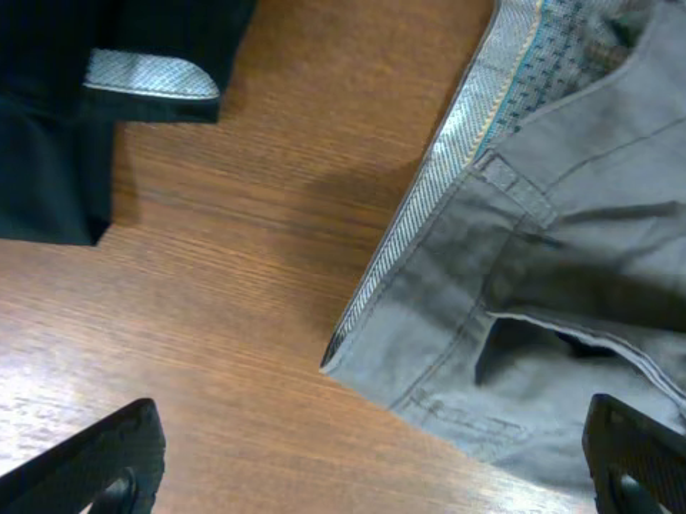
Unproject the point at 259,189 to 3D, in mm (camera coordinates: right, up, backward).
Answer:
(-40, 33, -227)

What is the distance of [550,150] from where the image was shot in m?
0.197

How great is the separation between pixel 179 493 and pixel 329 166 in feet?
0.610

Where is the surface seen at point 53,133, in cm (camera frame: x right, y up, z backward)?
(-12.5, 5.4, -20.9)

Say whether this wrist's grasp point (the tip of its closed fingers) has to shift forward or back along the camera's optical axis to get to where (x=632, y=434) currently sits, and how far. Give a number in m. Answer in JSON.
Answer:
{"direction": "back", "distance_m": 0.020}

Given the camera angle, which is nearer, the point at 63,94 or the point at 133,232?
the point at 63,94

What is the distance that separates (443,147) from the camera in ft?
0.692

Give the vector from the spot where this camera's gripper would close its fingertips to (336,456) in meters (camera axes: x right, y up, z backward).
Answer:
(-0.009, -0.070, -0.146)

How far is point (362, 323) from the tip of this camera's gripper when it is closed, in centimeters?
9.1

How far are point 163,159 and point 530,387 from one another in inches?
7.64

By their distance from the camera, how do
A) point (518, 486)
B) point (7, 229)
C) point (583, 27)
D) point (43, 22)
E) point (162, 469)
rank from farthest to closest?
point (518, 486) → point (7, 229) → point (583, 27) → point (43, 22) → point (162, 469)

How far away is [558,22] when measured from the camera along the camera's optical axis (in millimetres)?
194

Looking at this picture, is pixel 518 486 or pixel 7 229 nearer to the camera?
pixel 7 229

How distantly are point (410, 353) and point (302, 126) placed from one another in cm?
11.8

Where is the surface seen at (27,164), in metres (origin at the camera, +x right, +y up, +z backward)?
(-0.136, 0.040, -0.210)

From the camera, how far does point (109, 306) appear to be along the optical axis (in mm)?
236

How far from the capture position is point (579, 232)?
0.662 feet

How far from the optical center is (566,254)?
0.204 meters

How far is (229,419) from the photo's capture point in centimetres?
24.1

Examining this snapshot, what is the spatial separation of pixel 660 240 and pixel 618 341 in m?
0.062

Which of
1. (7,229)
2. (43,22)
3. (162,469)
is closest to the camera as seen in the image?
(162,469)

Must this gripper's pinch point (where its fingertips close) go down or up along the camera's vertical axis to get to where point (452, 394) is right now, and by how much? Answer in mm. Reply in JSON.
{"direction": "down", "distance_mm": 22}

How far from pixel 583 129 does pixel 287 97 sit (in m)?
0.134

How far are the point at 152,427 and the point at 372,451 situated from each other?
0.169 meters

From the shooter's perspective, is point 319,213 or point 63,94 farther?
point 319,213

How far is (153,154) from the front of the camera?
0.228m

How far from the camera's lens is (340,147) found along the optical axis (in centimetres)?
22.4
